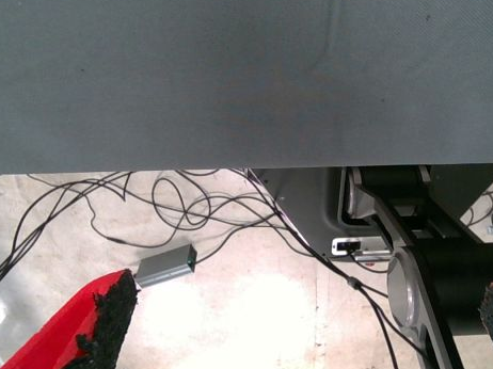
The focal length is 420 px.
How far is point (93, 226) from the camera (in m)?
1.321
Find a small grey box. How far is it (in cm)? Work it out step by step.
Pixel: (165, 265)
Opposite edges: (162, 253), (170, 279)
Size in the image = √((170 − 162)² + (279 − 253)²) = 27 px
True size ≈ 9.4 cm
Depth = focal length × true size / size in the image = 420 × 9.4 / 27 = 146.2 cm
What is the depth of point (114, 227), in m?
1.332
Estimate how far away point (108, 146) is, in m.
0.233
